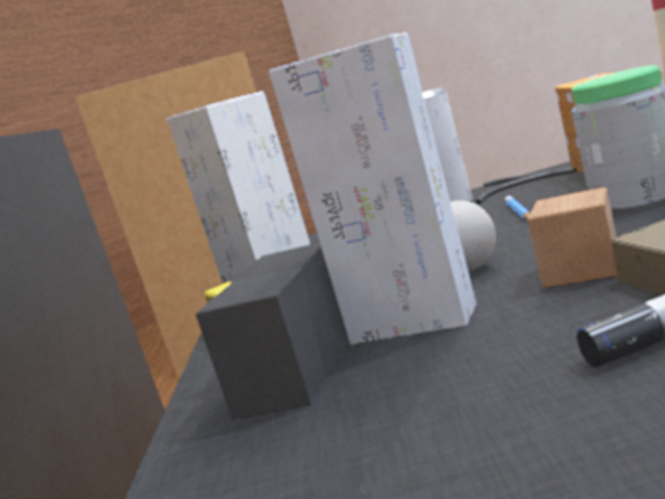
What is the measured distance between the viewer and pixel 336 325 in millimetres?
515

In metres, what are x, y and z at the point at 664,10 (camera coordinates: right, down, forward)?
(0.308, -0.222, 0.695)

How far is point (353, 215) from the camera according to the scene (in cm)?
49.0

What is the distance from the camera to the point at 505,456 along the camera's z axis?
0.32 metres

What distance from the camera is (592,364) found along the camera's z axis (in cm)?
37.2

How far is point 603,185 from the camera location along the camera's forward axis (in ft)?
2.11

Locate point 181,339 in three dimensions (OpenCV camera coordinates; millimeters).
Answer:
(-534, 322, 2797)

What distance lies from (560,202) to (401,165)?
0.413 feet

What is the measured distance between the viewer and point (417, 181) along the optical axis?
0.47 meters

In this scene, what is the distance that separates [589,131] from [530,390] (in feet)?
1.11

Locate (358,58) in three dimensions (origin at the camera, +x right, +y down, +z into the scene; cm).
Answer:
(1.6, -11.3, 46.1)

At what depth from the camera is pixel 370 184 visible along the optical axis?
0.48 m

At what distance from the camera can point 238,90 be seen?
2636mm

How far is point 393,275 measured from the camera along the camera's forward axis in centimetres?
49.3
